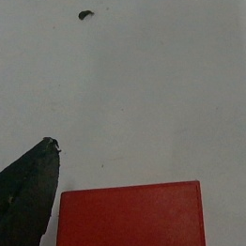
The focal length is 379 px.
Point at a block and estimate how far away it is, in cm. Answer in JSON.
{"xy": [131, 235], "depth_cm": 8.6}
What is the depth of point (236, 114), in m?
0.137
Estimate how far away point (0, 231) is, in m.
0.071
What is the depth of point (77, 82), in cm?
14.7
